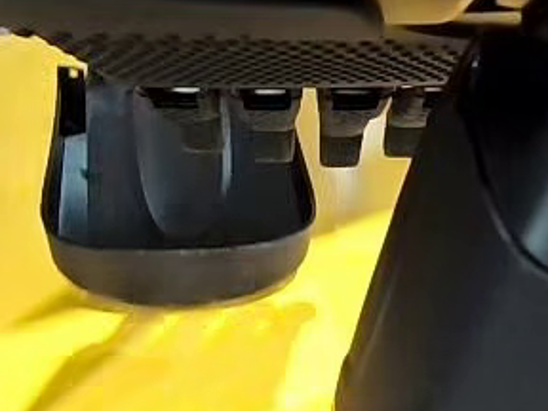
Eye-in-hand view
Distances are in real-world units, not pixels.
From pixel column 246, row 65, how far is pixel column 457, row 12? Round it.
Looks like 3 cm.

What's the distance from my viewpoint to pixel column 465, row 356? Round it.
The depth is 6 cm.

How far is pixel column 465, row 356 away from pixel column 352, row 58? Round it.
I get 4 cm.

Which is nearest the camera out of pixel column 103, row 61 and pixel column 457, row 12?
The nearer one is pixel column 457, row 12.

